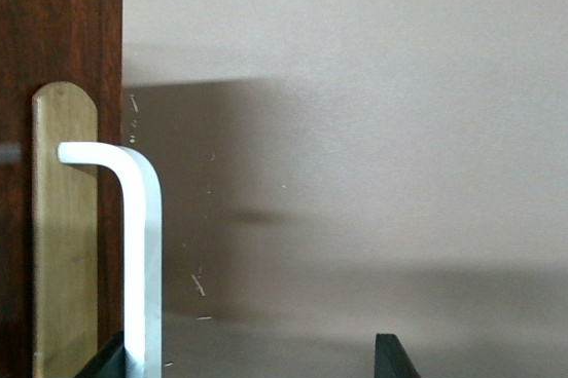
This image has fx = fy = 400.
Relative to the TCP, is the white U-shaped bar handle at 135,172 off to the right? No
